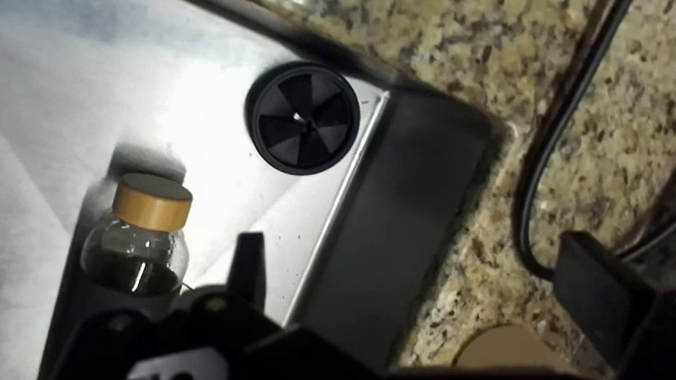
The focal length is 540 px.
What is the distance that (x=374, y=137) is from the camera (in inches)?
18.17

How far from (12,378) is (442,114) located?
15.28 inches

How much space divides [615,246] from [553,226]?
6.3cm

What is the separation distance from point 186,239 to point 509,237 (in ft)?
0.807

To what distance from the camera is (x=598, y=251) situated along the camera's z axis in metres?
0.145

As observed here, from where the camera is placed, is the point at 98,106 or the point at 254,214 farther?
the point at 254,214

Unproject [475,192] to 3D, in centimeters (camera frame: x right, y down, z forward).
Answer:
(8.4, 0.1, 33.5)

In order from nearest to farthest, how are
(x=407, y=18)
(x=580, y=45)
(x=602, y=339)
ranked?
(x=602, y=339)
(x=407, y=18)
(x=580, y=45)

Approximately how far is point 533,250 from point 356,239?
0.143 meters

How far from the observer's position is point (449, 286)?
339 mm

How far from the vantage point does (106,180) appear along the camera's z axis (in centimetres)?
39.7

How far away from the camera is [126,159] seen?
398 mm

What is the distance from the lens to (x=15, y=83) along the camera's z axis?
0.358 metres

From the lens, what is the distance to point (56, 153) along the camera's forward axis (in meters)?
0.379

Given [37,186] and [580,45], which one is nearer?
[580,45]

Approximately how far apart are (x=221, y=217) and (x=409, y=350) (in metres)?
0.186

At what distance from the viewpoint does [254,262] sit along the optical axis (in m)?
0.134

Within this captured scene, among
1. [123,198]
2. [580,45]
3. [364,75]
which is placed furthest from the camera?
[364,75]

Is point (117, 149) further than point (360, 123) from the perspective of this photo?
No

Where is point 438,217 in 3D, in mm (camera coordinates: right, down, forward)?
(66, 18, 361)

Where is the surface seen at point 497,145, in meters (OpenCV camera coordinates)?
(0.096, -0.026, 0.330)

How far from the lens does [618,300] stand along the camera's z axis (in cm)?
13.2

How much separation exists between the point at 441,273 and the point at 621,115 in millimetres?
155
